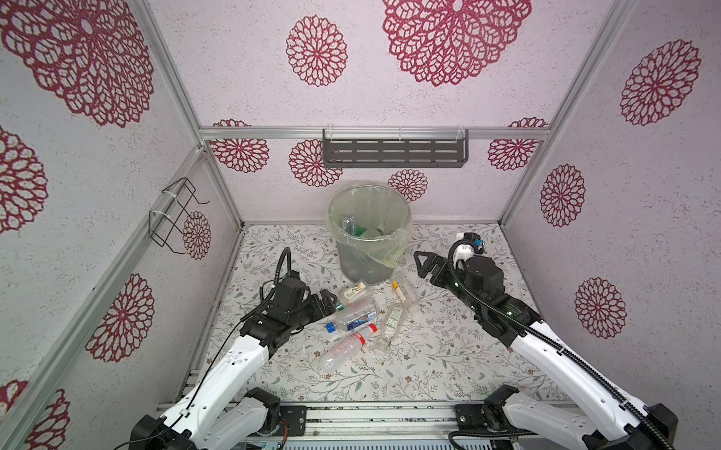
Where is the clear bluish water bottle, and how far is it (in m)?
(349, 222), 0.937 m
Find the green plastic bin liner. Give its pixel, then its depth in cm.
(375, 221), 105.4 cm
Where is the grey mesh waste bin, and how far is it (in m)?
(369, 223), 1.056 m
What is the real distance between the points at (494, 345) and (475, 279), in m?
0.478
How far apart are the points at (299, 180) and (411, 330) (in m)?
0.709
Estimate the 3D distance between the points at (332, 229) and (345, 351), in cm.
36.4
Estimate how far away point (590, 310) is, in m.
0.824
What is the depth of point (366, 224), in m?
1.068
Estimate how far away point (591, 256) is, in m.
0.821
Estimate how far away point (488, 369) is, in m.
0.844
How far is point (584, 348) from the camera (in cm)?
84.3
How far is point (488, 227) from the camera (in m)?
1.230
